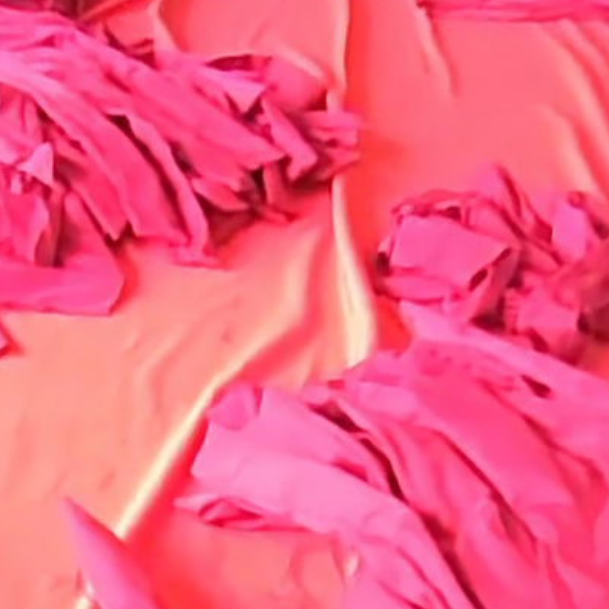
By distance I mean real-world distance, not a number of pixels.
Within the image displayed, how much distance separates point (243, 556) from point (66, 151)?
49.4cm

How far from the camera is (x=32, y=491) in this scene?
1.961 ft

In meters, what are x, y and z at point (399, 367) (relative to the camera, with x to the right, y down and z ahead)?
(0.051, 0.035, 0.639)

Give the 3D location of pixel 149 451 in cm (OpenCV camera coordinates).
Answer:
(-8.5, 8.1, 63.4)

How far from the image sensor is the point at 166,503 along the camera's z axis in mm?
589

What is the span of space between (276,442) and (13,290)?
29.7 centimetres

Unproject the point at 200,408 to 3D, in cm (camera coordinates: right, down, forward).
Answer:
(-6.1, 6.1, 67.3)

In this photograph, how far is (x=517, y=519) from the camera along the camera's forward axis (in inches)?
19.96

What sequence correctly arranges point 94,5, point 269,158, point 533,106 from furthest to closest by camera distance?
1. point 94,5
2. point 533,106
3. point 269,158

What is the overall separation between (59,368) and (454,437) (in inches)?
10.89

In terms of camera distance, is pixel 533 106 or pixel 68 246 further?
pixel 533 106

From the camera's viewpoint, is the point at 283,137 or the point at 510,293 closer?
the point at 510,293

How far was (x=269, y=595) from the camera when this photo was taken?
0.532m

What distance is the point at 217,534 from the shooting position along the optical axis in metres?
0.571

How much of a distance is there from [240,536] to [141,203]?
39.8 centimetres

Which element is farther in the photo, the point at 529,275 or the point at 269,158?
the point at 269,158

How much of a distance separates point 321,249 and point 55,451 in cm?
33.9

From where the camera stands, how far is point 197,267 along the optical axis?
85.9 cm

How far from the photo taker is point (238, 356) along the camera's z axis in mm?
730

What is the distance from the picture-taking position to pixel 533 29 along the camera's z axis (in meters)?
1.523

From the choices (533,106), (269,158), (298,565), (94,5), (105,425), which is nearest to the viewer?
(298,565)

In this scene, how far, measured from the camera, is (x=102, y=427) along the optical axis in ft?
2.148

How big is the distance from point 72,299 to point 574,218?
0.341 m
